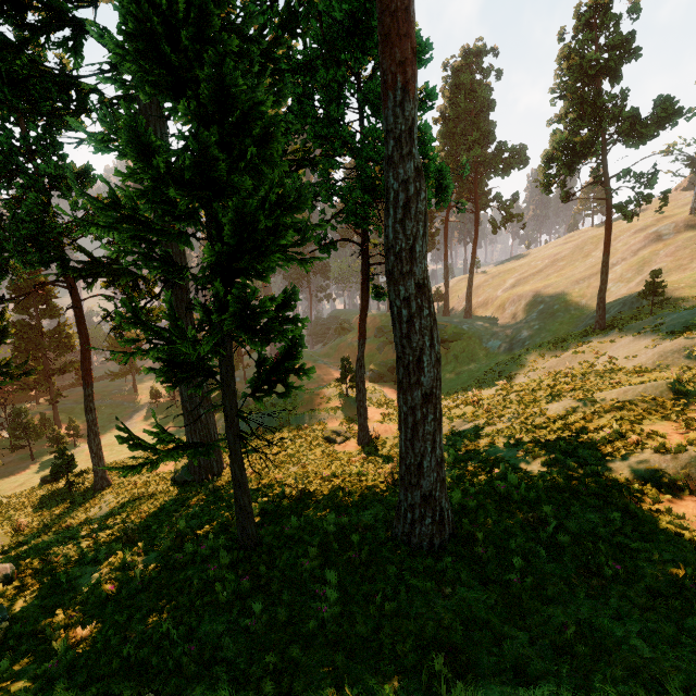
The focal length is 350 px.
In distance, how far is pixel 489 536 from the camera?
7.28 metres

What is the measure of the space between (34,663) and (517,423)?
48.6ft

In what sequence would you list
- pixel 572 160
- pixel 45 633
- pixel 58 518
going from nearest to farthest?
pixel 45 633
pixel 58 518
pixel 572 160

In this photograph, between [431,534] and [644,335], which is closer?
[431,534]

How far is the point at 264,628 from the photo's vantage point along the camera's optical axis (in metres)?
6.01

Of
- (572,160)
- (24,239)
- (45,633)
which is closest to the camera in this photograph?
(45,633)

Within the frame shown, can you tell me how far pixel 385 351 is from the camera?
52.9m

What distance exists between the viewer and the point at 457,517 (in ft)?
26.4

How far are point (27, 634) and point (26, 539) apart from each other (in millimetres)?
14231

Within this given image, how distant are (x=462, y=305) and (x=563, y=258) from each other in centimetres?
1728

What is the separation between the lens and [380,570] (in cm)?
696

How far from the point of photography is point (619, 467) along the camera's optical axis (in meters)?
8.71

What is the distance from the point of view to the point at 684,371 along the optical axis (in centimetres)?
1522

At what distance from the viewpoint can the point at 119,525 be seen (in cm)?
1459

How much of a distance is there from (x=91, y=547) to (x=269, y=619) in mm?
9675

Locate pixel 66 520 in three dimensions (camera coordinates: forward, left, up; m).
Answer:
(19.39, 15.66, -9.60)

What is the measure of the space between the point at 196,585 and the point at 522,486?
7.86 m

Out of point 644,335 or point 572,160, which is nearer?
point 644,335

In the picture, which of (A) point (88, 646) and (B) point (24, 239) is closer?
(A) point (88, 646)

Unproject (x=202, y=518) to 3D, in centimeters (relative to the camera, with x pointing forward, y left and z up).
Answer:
(1263, 527, -618)

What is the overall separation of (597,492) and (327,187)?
14132 millimetres

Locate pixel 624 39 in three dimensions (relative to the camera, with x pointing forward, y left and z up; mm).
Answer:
(24422, -19423, 21636)

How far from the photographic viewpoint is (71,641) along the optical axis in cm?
648
